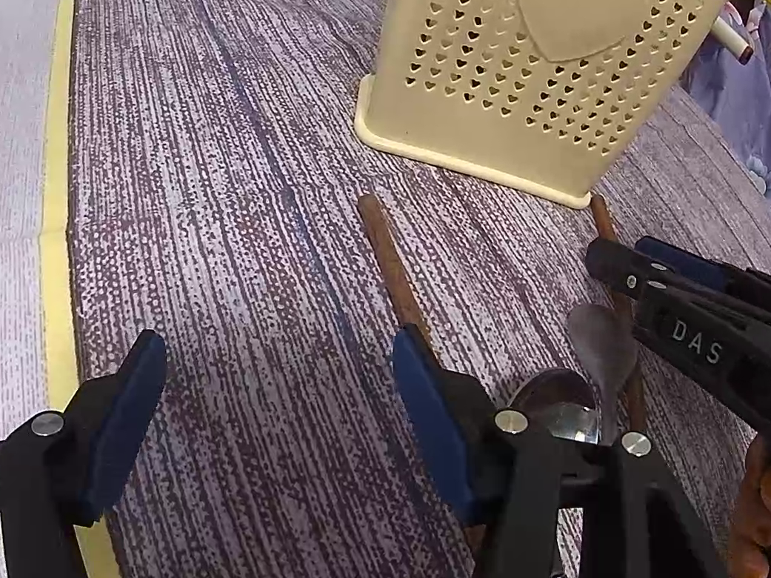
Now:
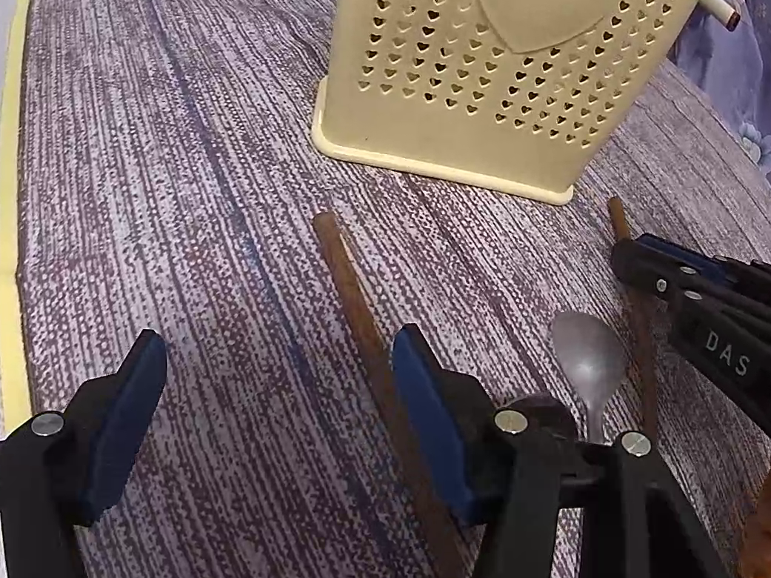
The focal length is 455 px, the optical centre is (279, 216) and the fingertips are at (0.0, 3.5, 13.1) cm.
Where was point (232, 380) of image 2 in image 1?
[281, 342]
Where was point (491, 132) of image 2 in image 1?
[521, 134]
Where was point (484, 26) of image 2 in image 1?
[523, 35]
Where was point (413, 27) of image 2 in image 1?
[460, 31]
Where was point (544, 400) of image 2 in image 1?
[566, 377]
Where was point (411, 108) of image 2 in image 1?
[451, 106]
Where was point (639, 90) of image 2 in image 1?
[654, 108]
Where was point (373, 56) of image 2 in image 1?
[421, 55]
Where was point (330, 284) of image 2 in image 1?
[372, 260]
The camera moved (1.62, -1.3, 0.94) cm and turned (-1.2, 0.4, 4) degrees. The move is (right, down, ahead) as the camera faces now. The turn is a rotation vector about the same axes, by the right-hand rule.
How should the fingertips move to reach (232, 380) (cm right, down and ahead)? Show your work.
Match in image 1: (281, 342)
Lens distortion: small
Corrected for the turn = (281, 342) rotated by (1.2, -0.4, -4) degrees = (286, 331)
Shift in x = 286 - 232 = 54 px
Pixels from centre = 286 - 279 = 7 px
Depth = (focal length * move right - pixels from centre * move ahead) / shift = (455 * 1.62 - 7 * 0.94) / 54 = (737.1 - 6.58) / 54 = 730.52 / 54 = 13.5 cm
Right of the camera: about -1.4 cm
Down from the camera: about 5.1 cm
From the fingertips = (right, down, depth) - fingertips = (-1.4, 5.1, 13.5) - (0.0, 3.5, 13.1) = (-1.4, 1.6, 0.4) cm
Is that point where the fingertips would close? maybe
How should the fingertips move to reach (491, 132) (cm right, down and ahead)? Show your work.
Match in image 1: (521, 134)
Lens distortion: too large to triangulate
Estimated depth: about 16.8 cm
Right of the camera: about 8.6 cm
Down from the camera: about -3.4 cm
From the fingertips = (right, down, depth) - fingertips = (8.6, -3.4, 16.8) - (0.0, 3.5, 13.1) = (8.6, -6.9, 3.7) cm
Is that point where the fingertips would close? no
